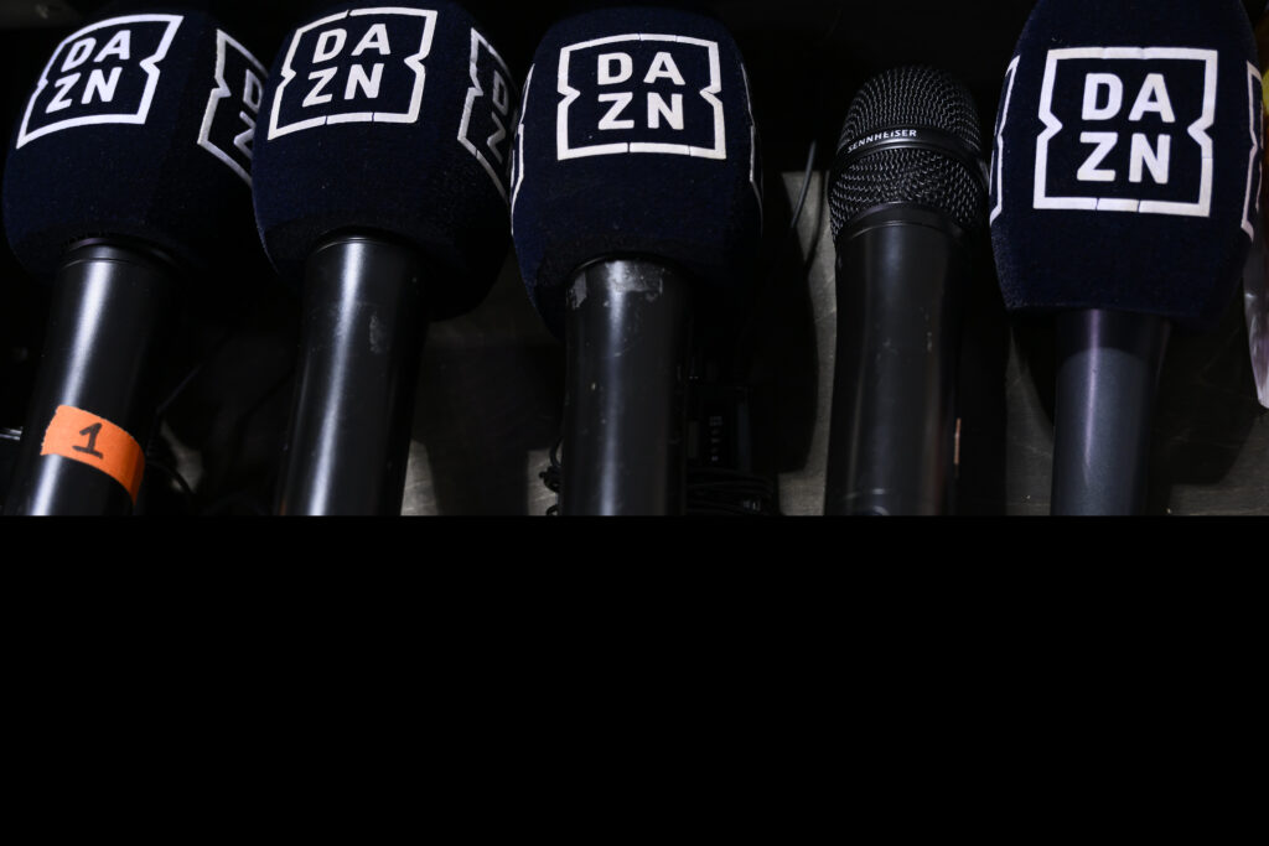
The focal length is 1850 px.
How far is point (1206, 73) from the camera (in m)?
0.54
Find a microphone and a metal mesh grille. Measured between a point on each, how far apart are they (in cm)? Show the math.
Microphone: at (901, 287), depth ≈ 55.6 cm
Metal mesh grille: at (910, 164), depth ≈ 57.2 cm
Gap across the image ≈ 4.0 cm
Depth gap = 57.2 - 55.6 = 1.6 cm
Total distance = √(gap across the image² + depth gap²) = √(4.0² + 1.6²) = 4.3 cm
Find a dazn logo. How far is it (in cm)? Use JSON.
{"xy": [641, 98], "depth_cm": 55.6}
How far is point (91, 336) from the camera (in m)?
0.57
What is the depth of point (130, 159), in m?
0.58
